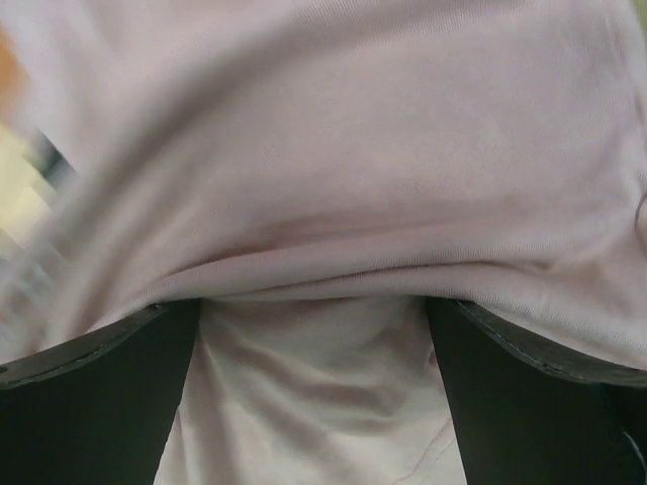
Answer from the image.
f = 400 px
I want to know how far the point at column 202, row 204 is from the camera. Give it in cm. Roughly is fine.
15
I want to know how far the point at column 507, row 200 is from the camera. Give it in cm. Roughly is fine.
15
I want to know how far the point at column 211, row 246 is from the camera. Give it in cm. Roughly is fine.
15
I want to know how far the point at column 344, row 300 is from the camera. Give it in cm. Roughly is fine.
16
I want to know how far the point at column 232, row 308 is from the camera. Give it in cm. Roughly is fine.
16
I want to know how far the point at column 386, row 303 is from the camera. Give it in cm. Roughly is fine.
16
